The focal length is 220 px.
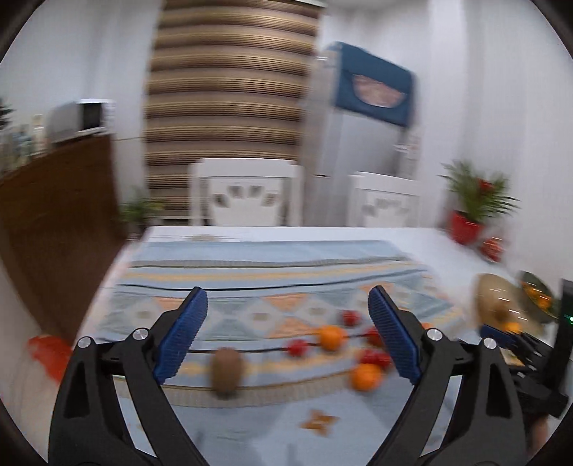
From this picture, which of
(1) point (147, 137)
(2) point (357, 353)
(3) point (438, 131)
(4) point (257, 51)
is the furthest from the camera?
(1) point (147, 137)

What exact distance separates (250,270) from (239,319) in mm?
125

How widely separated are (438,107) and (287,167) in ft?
2.530

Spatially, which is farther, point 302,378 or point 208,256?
point 208,256

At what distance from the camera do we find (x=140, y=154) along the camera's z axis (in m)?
1.473

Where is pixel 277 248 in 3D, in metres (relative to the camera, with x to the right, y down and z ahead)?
(-0.022, 0.038, 0.553)

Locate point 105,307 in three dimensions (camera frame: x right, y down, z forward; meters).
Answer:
(-0.324, 0.136, 0.285)

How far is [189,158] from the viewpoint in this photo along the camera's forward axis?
1618mm

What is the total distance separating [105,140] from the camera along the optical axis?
1078 mm

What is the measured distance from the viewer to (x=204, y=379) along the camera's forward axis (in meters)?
0.238

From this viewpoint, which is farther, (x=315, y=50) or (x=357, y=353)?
(x=315, y=50)

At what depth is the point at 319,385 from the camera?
0.254 m

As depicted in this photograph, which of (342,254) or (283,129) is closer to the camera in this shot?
(342,254)

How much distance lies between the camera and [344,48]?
0.838m

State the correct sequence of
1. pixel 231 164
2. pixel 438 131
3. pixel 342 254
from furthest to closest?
pixel 438 131, pixel 231 164, pixel 342 254

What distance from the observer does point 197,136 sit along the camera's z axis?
154.6 centimetres

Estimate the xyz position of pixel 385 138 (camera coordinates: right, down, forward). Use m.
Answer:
(0.598, -0.567, 1.167)

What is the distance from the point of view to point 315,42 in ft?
4.370

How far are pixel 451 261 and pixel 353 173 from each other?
2.633ft

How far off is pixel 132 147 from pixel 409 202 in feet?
6.478

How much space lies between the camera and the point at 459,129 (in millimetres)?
639

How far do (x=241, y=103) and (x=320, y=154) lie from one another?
2.778 ft

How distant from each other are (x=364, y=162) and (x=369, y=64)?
0.597 meters
